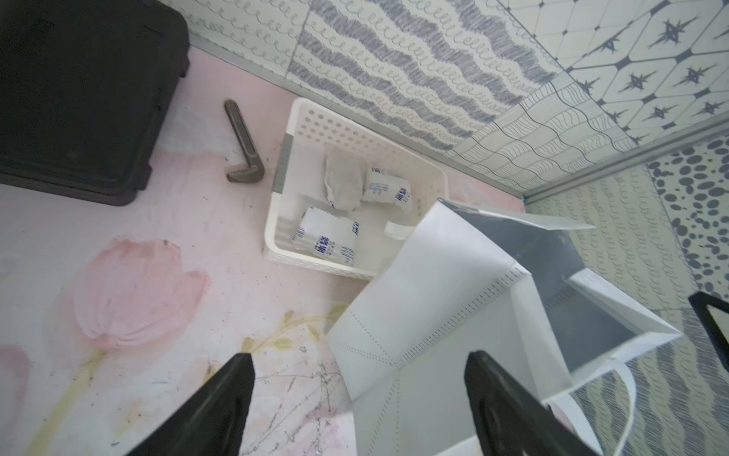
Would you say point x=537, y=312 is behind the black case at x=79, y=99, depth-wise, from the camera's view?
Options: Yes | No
No
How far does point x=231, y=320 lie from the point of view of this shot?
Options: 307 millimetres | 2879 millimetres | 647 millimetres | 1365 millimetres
307 millimetres
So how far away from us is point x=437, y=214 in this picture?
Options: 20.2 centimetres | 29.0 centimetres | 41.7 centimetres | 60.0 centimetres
20.2 centimetres
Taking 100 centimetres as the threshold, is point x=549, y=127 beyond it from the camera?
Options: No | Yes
No
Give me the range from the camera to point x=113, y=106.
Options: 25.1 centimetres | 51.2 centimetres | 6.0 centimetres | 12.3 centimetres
25.1 centimetres
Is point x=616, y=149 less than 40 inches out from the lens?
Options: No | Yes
Yes
